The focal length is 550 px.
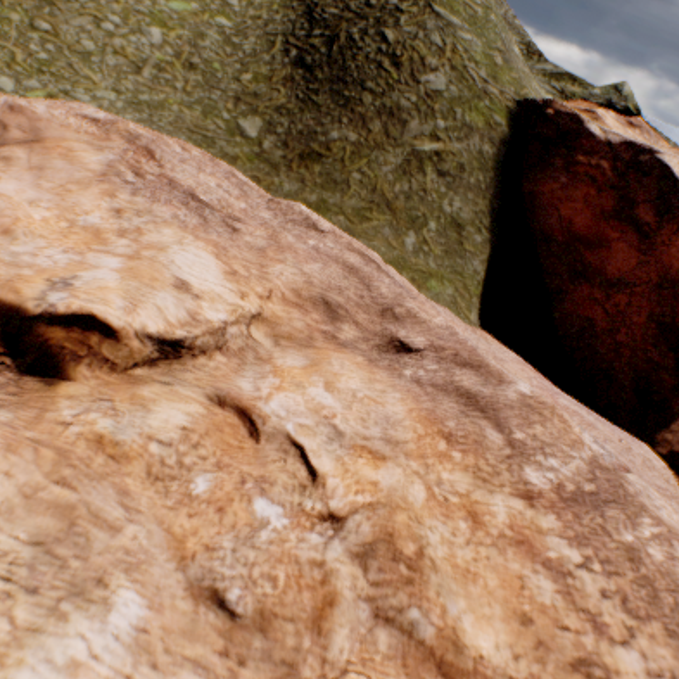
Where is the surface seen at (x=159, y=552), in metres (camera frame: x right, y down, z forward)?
(-3.68, 4.40, 11.46)

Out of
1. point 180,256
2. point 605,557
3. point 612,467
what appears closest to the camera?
point 605,557

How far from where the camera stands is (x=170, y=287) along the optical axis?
16.7 metres

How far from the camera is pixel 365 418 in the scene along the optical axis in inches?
622

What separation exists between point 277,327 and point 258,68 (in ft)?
62.4

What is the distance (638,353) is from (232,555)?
2112cm

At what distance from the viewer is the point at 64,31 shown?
89.4ft

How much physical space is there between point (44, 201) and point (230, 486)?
11.6 meters

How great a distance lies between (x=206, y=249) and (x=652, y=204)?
70.5ft

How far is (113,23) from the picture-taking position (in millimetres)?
28950

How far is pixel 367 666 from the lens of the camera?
10.6m

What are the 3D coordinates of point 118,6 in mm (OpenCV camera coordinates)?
(-11381, -17236, 29912)

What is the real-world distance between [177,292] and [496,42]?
2834 cm

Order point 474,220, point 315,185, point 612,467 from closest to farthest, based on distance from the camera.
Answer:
point 612,467 < point 315,185 < point 474,220

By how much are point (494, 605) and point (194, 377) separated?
376 inches

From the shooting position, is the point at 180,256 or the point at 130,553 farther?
the point at 180,256

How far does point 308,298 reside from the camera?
19.1 m

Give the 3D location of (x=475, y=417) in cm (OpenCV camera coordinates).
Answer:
(408, 233, 1615)

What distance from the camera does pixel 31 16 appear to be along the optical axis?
27.0 meters

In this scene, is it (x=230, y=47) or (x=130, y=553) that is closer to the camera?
(x=130, y=553)

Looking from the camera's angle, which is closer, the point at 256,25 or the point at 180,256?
the point at 180,256

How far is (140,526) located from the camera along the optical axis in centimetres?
1175

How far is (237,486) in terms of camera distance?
43.3 feet
